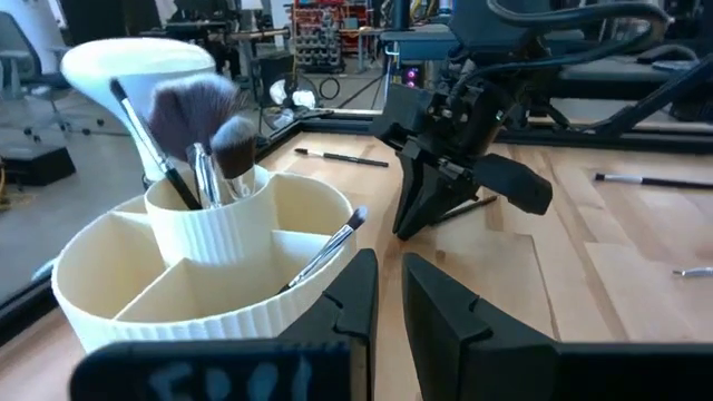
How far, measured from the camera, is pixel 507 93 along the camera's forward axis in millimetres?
286

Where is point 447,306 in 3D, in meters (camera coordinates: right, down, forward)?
(0.017, 0.020, 0.071)

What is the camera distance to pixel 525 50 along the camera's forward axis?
0.255 metres

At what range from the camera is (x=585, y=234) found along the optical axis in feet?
1.121

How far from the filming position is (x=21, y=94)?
3.250 m

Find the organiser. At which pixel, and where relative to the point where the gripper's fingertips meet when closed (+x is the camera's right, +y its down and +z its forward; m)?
[213, 280], offset (-0.081, 0.018, 0.065)

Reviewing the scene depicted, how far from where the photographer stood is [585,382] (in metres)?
0.037

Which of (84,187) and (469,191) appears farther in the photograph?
(84,187)

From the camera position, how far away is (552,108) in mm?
592

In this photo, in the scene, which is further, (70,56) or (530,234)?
(530,234)

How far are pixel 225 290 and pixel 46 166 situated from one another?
3.154 m

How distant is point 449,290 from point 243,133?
0.105m

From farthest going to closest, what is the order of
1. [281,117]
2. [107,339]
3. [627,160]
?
[281,117], [627,160], [107,339]

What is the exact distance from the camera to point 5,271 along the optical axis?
1.652 m

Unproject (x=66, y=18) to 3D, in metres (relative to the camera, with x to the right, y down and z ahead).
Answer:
(-2.964, -1.872, 3.605)

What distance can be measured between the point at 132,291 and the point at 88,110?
15.127 ft

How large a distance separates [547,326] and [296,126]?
518 mm

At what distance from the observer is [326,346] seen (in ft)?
0.118
